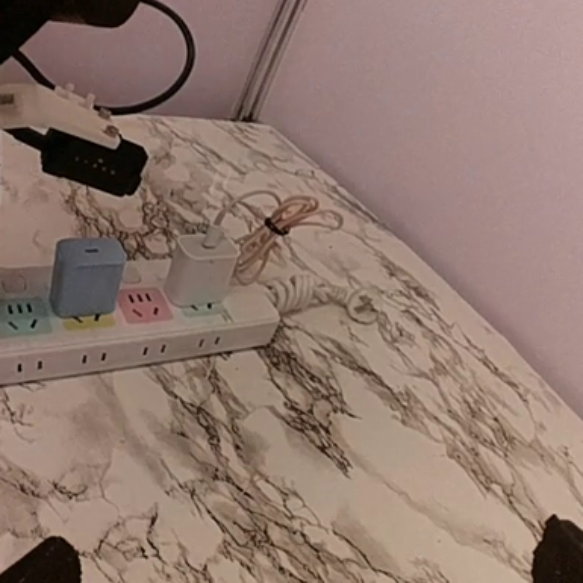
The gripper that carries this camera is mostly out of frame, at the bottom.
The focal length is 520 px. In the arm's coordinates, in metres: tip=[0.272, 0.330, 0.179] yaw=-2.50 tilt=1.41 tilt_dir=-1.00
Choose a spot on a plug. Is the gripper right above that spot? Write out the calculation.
Plug: pixel (206, 258)
Where the gripper would land: below the image
Error right in the image ≈ -0.024 m
Error up in the image ≈ 0.250 m
Image right, in the arm's axes = (cos(yaw), sin(yaw)) = (cos(-2.50), sin(-2.50)) = (-0.801, -0.598)
Image up, in the arm's axes = (-sin(yaw), cos(yaw)) = (0.598, -0.801)
Move = error right * image right + error up * image up = -0.024 * (-0.801, -0.598) + 0.250 * (0.598, -0.801) = (0.169, -0.186) m
Target = tip + move = (0.272, 0.330) + (0.169, -0.186) = (0.441, 0.144) m
Length of the move = sqrt(0.169^2 + (-0.186)^2) = 0.251 m
Lined up (within 0.02 m)? 0.251 >= 0.02, so no
